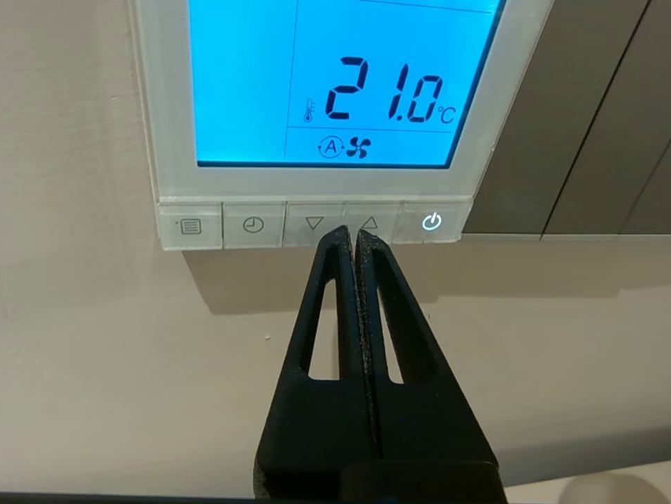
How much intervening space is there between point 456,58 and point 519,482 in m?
0.307

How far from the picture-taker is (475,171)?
0.123 meters

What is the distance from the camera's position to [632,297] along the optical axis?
20.7 cm

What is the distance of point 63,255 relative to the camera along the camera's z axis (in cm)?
13.2

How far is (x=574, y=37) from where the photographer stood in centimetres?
11.0

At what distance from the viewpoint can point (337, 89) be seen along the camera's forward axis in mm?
102

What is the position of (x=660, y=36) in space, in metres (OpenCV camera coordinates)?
(0.079, -0.053, 0.114)

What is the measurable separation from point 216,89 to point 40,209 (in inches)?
2.61

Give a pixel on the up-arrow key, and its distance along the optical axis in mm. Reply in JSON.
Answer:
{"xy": [370, 223], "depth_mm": 126}

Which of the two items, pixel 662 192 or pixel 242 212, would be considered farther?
pixel 662 192

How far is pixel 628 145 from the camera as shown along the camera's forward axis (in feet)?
0.432

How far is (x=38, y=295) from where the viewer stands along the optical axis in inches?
5.45

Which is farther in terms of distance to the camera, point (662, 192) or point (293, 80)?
point (662, 192)

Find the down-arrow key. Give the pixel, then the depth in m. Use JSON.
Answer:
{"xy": [314, 223], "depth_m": 0.122}

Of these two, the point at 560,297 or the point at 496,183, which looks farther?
the point at 560,297

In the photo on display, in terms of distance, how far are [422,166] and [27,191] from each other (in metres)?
0.105

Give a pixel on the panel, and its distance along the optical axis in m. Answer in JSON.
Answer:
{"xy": [168, 105], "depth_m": 0.095}

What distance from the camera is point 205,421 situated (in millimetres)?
199

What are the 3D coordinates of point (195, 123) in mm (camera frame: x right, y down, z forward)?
(-31, -28, 99)

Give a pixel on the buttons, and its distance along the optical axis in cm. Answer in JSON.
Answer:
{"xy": [254, 225], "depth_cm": 11.8}

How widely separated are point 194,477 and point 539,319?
18.4cm
